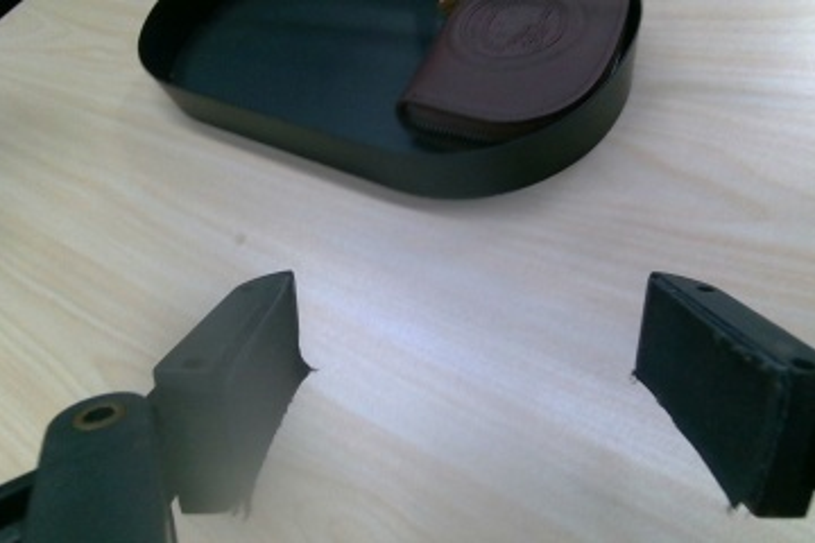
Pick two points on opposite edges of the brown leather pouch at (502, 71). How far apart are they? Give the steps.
Real size ≈ 8.1 cm
Edges: (417, 71), (607, 71)
Size in the image = 607 − 417 = 190 px
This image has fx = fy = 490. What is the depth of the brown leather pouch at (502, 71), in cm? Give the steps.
Depth = focal length × real size / size in the image = 490 × 8.1 / 190 = 20.9 cm
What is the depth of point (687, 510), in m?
0.14
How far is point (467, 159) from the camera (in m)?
0.19
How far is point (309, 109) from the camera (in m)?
0.27
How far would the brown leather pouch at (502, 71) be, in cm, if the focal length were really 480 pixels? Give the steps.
Depth = focal length × real size / size in the image = 480 × 8.1 / 190 = 20.5 cm
